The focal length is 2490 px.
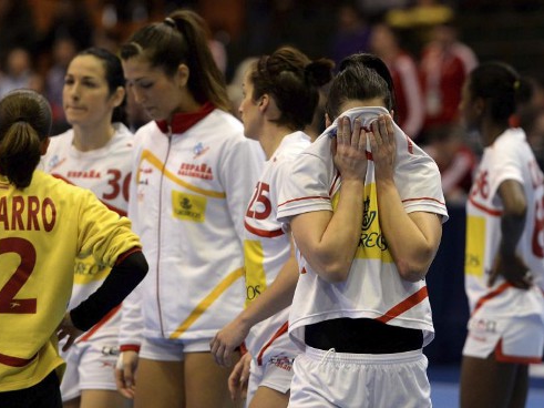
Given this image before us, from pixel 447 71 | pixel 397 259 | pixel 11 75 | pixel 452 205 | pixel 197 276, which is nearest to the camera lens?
pixel 397 259

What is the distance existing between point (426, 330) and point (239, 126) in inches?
111

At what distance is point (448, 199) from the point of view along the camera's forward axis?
67.8 ft

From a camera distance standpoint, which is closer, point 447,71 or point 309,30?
point 447,71

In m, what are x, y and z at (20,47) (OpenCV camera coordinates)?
(-3.18, -1.98, 31.51)

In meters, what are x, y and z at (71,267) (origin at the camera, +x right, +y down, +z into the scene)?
(-0.66, 0.21, 8.25)

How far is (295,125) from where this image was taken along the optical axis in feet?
30.3

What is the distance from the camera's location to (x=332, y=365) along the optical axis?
731 centimetres

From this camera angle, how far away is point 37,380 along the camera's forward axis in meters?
8.14

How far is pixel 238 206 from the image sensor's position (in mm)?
9867

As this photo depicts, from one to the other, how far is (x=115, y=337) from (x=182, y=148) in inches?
44.5

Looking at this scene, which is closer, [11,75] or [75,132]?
[75,132]

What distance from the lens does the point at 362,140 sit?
740 cm

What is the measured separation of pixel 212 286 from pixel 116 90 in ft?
5.60

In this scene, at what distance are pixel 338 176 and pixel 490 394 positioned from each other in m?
3.75

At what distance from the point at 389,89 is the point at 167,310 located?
2559 mm

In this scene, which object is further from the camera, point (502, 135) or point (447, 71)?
point (447, 71)

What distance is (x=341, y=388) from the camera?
23.8 ft

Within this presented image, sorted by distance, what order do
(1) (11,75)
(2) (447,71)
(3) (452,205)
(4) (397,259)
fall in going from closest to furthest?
1. (4) (397,259)
2. (3) (452,205)
3. (2) (447,71)
4. (1) (11,75)

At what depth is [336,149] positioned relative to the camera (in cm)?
751

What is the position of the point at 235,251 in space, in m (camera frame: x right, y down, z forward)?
(-0.15, 0.19, 10.01)

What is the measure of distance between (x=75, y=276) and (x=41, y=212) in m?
2.64

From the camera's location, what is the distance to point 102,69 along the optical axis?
11222 mm
